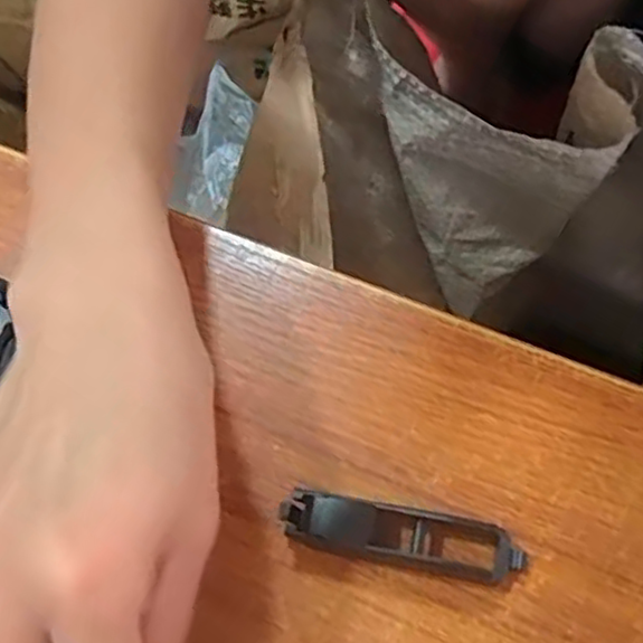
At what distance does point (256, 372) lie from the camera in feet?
0.897

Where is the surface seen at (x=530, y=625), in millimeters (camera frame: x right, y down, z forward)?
(65, 94, 237)

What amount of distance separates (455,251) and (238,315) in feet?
0.638

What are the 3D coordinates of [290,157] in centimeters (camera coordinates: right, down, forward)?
(-1.5, -8.1, 37.1)

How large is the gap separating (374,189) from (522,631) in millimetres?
280

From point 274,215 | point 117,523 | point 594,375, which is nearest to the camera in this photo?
point 117,523

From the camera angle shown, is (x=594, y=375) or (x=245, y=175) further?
(x=245, y=175)

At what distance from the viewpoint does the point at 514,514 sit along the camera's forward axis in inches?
9.82

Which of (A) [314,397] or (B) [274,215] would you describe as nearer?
(A) [314,397]

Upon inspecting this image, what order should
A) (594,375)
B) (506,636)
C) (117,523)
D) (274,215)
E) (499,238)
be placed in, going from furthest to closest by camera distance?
(499,238)
(274,215)
(594,375)
(506,636)
(117,523)

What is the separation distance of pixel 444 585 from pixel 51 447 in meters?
0.133

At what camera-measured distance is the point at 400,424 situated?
262mm

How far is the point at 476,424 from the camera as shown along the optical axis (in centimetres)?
26.1

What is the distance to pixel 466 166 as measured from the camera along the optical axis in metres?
0.383

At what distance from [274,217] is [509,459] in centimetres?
17.8

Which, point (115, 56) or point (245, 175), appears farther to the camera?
point (245, 175)

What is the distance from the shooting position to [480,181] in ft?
1.285

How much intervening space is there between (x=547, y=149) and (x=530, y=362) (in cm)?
11.7

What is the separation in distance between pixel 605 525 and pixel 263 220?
213 millimetres

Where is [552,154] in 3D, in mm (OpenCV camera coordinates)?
(104, -75, 337)

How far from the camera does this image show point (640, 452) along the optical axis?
0.254m

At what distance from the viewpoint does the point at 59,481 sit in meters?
0.171

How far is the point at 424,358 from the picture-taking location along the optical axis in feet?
0.888
